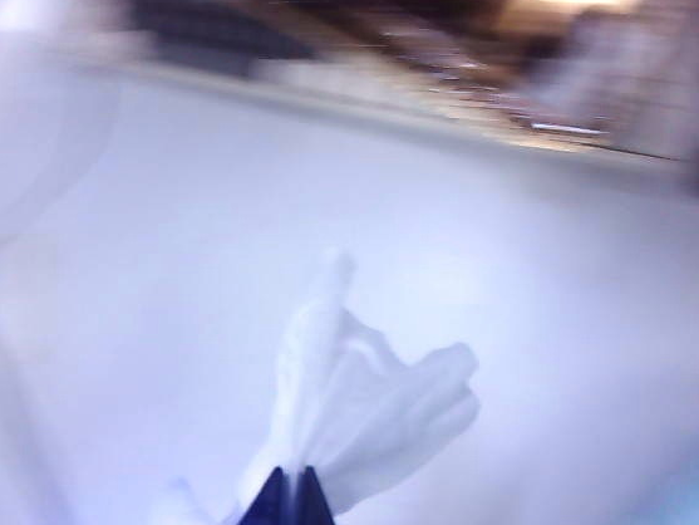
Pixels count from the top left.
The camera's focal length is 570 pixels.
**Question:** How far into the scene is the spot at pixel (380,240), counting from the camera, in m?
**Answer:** 0.379m

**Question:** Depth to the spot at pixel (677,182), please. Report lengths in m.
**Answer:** 0.336m

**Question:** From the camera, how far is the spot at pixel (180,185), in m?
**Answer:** 0.432m

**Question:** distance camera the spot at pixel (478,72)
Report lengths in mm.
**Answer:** 318mm

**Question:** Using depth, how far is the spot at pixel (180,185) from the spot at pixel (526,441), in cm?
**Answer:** 29.8cm

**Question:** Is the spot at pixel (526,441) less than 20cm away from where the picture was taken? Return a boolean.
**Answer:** false

